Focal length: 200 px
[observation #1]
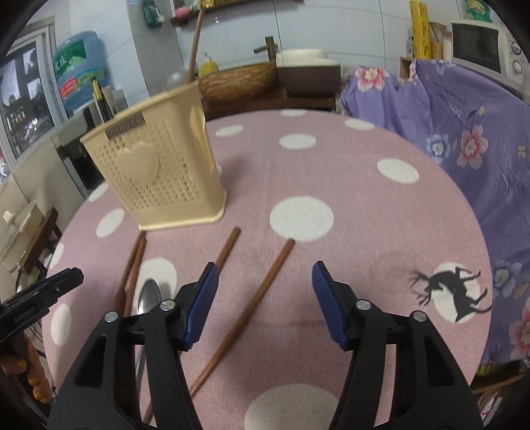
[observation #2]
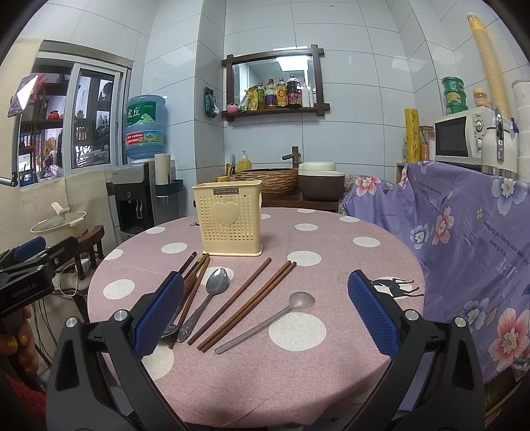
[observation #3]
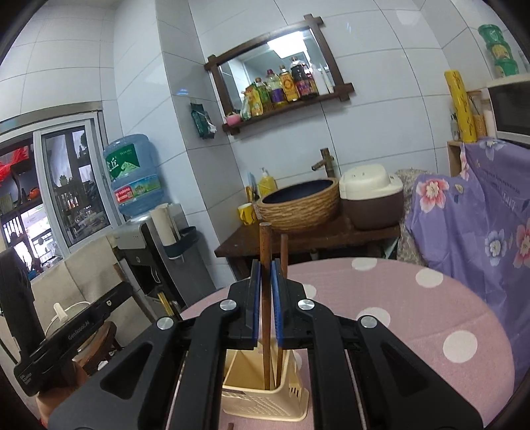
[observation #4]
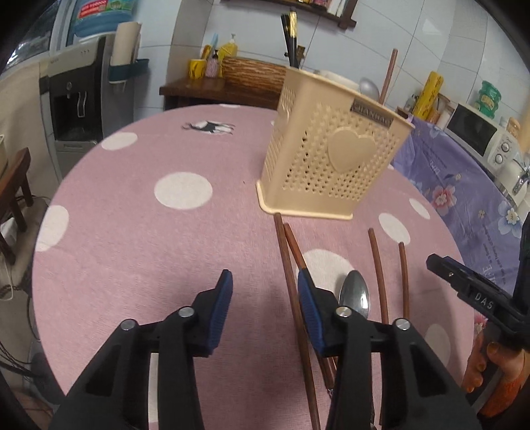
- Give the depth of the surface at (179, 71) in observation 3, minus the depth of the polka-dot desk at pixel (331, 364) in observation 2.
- 67 centimetres.
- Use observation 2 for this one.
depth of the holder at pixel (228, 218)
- 41 centimetres.
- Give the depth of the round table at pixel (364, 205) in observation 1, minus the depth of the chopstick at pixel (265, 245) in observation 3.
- 11 centimetres.
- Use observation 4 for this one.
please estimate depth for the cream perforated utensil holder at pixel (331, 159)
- 19 centimetres.
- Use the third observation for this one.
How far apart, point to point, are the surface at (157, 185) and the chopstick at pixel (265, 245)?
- 96 centimetres.
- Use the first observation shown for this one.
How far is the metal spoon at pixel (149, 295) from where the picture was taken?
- 16 centimetres.
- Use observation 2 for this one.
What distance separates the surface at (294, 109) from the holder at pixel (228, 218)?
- 110 centimetres.
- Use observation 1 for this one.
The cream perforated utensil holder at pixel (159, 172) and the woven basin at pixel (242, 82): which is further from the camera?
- The woven basin.
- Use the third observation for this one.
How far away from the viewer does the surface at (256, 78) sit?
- 94 centimetres.
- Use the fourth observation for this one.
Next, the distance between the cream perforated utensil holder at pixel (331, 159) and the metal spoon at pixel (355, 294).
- 13 centimetres.
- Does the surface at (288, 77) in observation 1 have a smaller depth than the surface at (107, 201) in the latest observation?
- No.
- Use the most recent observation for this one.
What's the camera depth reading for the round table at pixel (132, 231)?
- 17 centimetres.
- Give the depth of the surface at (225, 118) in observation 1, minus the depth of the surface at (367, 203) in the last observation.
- 25 centimetres.
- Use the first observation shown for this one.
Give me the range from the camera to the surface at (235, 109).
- 69 centimetres.
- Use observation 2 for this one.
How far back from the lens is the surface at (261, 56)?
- 119 centimetres.
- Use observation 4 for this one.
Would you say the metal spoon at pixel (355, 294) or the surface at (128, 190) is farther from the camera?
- The surface at (128, 190).
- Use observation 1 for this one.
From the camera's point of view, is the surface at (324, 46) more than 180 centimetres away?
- No.
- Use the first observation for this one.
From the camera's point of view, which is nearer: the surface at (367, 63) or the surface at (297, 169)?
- The surface at (297, 169).
